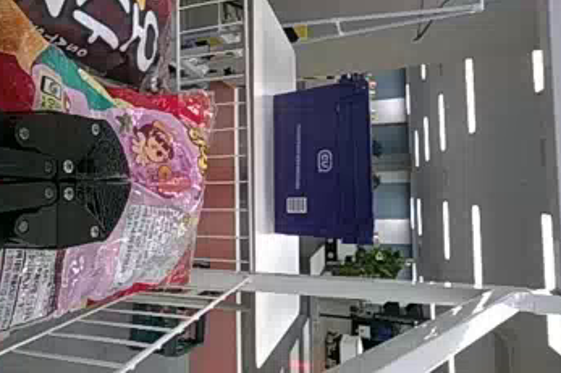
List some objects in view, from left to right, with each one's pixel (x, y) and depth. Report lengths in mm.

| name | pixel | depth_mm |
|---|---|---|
| dark blue box | [322, 136] | 1168 |
| green plant | [377, 262] | 7926 |

